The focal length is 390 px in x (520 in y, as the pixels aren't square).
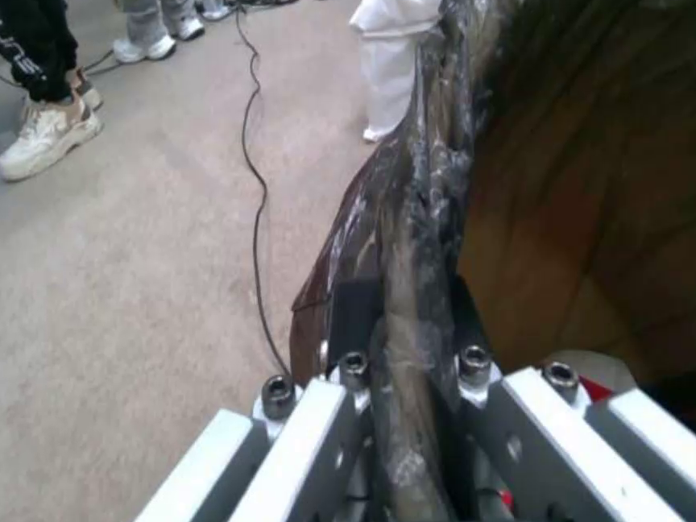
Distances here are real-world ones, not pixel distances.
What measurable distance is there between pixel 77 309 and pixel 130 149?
51.6cm

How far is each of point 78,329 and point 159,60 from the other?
3.737 feet

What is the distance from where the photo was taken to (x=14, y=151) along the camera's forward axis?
45.63 inches

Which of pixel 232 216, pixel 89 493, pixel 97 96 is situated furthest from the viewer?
pixel 97 96

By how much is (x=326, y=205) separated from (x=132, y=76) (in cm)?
111.4

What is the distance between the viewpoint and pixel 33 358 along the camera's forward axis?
2.451 ft

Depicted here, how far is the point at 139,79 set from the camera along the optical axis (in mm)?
1532

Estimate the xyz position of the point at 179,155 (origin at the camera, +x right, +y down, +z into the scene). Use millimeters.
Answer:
(-478, -225, 1134)

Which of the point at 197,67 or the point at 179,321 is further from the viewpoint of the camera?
the point at 197,67

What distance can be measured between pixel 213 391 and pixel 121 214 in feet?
1.785

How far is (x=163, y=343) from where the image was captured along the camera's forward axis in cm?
73.0

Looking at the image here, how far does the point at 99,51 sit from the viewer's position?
1779 mm

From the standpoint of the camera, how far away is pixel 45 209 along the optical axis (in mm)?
1056

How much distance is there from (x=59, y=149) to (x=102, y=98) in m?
0.307

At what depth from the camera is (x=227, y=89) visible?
1371 mm

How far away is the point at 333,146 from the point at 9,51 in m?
0.909

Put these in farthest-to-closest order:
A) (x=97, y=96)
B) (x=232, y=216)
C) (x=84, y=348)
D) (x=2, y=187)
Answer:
(x=97, y=96)
(x=2, y=187)
(x=232, y=216)
(x=84, y=348)

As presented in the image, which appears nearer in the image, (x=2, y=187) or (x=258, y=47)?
(x=2, y=187)

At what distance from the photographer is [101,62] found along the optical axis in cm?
168.8

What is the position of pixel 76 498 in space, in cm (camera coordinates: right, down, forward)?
(-38.6, 25.3, 57.2)

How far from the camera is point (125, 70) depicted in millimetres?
1597

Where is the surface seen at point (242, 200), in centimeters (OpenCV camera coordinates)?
(-25.6, -11.2, 96.9)

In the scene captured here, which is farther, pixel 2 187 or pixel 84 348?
pixel 2 187
